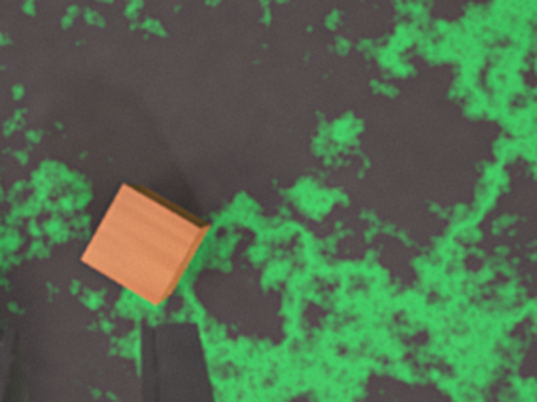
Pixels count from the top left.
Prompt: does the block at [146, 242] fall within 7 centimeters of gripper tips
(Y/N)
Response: N

